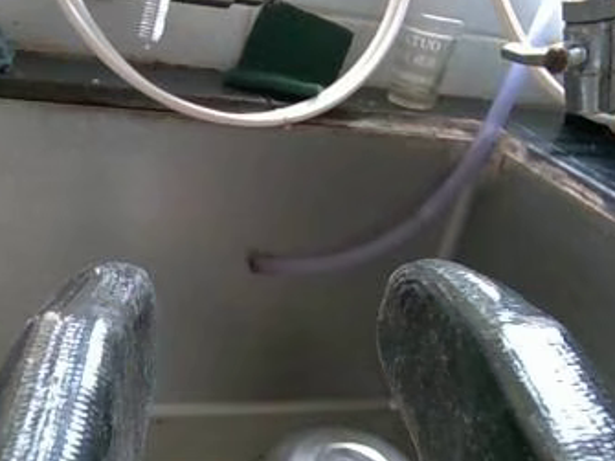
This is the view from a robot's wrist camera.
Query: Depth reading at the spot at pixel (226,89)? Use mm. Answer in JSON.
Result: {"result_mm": 446}
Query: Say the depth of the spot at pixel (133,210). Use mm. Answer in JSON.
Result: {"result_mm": 437}
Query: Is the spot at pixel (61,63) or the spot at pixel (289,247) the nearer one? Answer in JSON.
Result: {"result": "spot at pixel (61,63)"}
